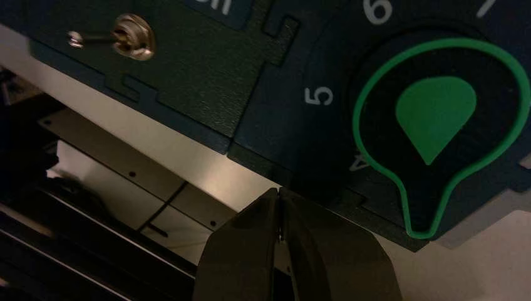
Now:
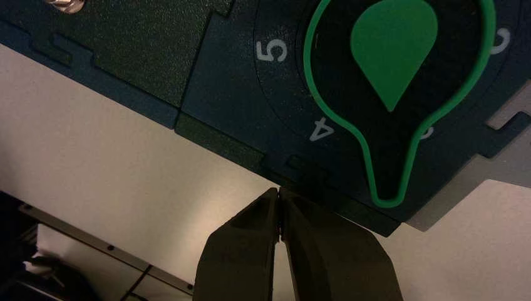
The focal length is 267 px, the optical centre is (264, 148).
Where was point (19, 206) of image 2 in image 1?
[38, 120]
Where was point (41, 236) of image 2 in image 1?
[61, 154]
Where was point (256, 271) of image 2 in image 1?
on the gripper
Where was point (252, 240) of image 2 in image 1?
on the gripper
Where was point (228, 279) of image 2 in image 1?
on the gripper
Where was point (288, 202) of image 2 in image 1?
on the gripper
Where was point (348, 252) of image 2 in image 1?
on the gripper
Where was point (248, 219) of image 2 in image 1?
on the gripper
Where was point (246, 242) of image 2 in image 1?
on the gripper
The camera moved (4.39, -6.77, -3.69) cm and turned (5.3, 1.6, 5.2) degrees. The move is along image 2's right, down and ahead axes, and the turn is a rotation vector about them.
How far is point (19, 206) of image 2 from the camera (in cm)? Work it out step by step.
Same point in image 1: (38, 120)
Lens distortion: small
With the camera's turn undone = (38, 120) rotated by (-5.3, -1.6, -5.2) degrees = (25, 166)
Shift in y = 166 - 206 = -40 px
Pixels from centre = 166 - 148 = 18 px
Depth = (focal length · move down - pixels from centre · move ahead) / shift = (267 · (-6.77) - 18 · (-3.69)) / (-40) = (-1807.59 - (-66.42)) / (-40) = -1741.17 / (-40) = 43.5 cm
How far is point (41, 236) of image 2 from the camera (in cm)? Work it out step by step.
Same point in image 1: (61, 154)
Lens distortion: small
With the camera's turn undone = (61, 154) rotated by (-5.3, -1.6, -5.2) degrees = (49, 199)
Shift in y = 199 - 236 = -37 px
Pixels from centre = 199 - 148 = 51 px
Depth = (focal length · move down - pixels from centre · move ahead) / shift = (267 · (-6.77) - 51 · (-3.69)) / (-37) = (-1807.59 - (-188.19)) / (-37) = -1619.4 / (-37) = 43.8 cm
